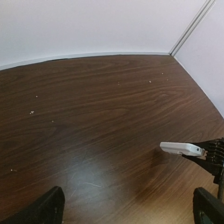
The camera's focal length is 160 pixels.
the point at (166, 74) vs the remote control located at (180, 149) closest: the remote control located at (180, 149)
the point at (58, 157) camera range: 305 mm
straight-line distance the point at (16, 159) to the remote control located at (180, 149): 332 mm
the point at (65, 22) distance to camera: 407 mm
